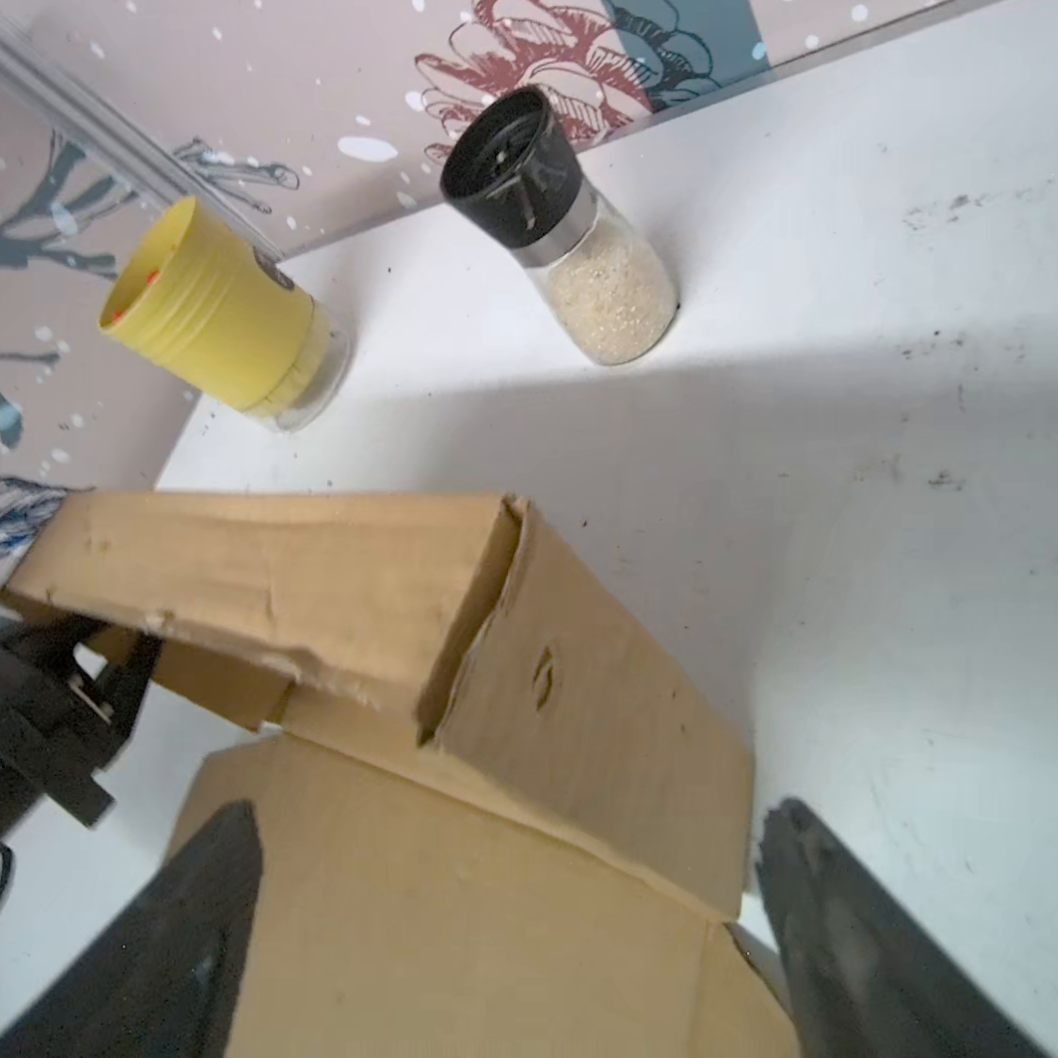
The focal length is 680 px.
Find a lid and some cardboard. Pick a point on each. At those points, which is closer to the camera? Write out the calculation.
Lid: at (512, 177), depth: about 28.1 cm
Cardboard: at (426, 612), depth: about 13.9 cm
Compare the depths: 13.9 < 28.1
Closer: cardboard
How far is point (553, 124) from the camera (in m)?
0.288
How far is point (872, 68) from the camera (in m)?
0.360
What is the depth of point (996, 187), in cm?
28.7
